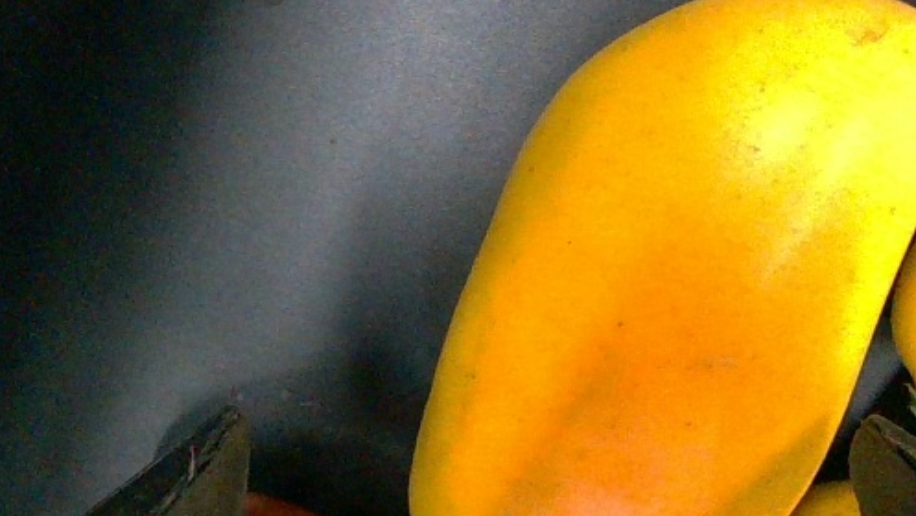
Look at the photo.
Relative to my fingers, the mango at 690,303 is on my right.
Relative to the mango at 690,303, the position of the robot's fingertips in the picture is lower.
